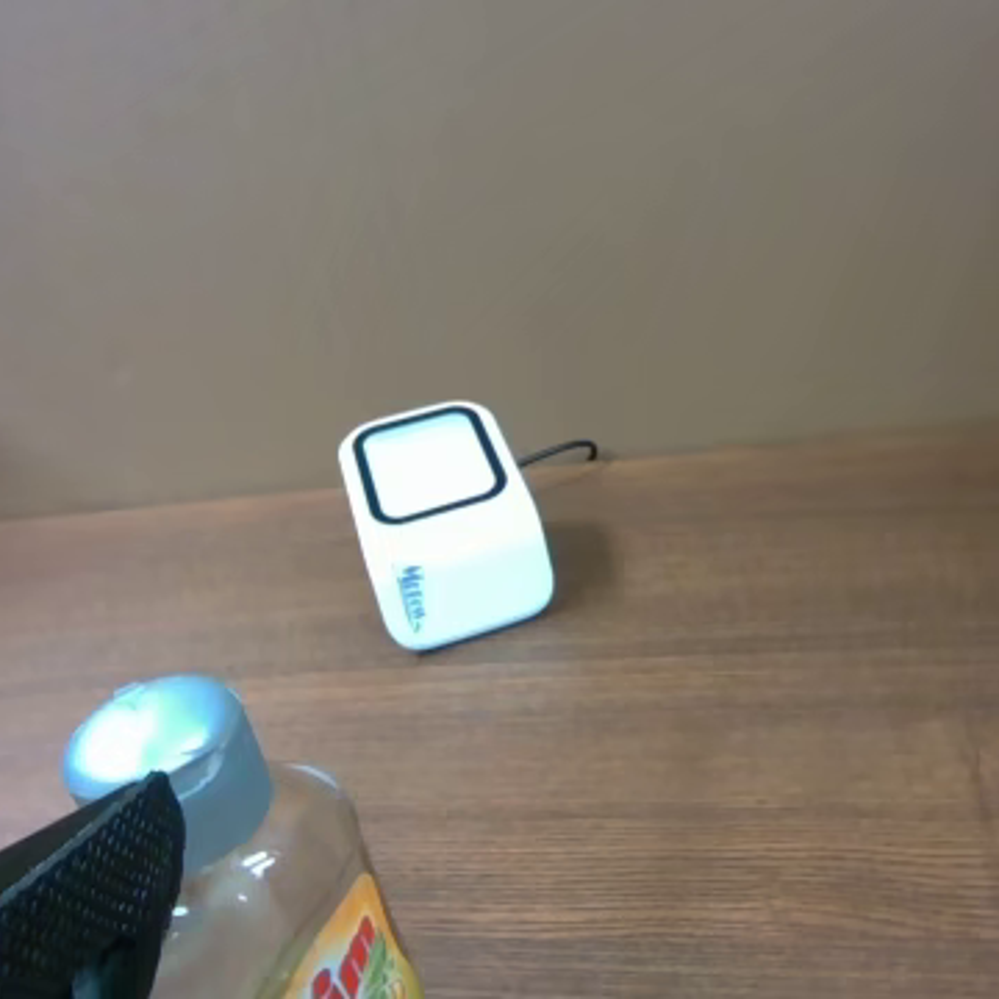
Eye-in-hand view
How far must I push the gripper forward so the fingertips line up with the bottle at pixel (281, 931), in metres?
0.048 m
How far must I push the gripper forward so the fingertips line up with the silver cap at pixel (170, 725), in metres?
0.056 m
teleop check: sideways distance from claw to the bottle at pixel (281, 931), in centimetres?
6.3 cm left
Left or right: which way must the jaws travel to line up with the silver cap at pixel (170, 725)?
Left
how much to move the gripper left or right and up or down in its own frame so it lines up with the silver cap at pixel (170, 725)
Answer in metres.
0.080 m left, then 0.032 m down
